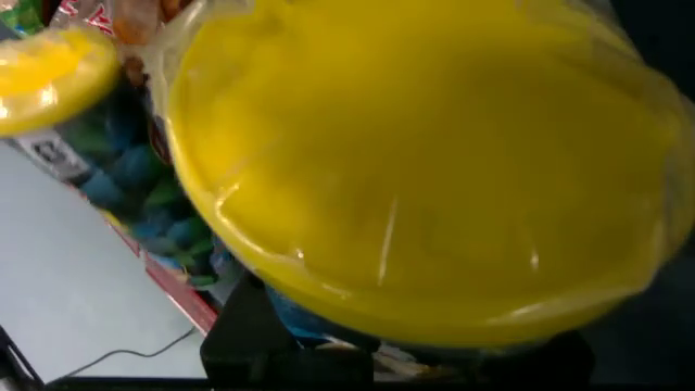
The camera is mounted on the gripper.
The spot at [214, 287] to the spot at [64, 19], how far? (Unit: inches)
16.0
How much distance separates the camera from the spot at [88, 16]? (Unit: inches)
17.0
Please identify which of the spot at [121, 200] and the spot at [79, 126] is nearest the camera.
spot at [79, 126]
Determine whether the spot at [643, 304] is positioned farther from the camera than the spot at [64, 19]. (Y/N)
N
Depth to the spot at [214, 287], please. (Unit: inches)
12.2
Find the depth of the spot at [53, 101]. (Unit: inches)
5.5
need distance the spot at [88, 16] to the spot at [121, 200]
(Unit: inches)
14.9
For the log: distance between the spot at [643, 304] and the spot at [79, 126]? (Unit: inches)
15.6
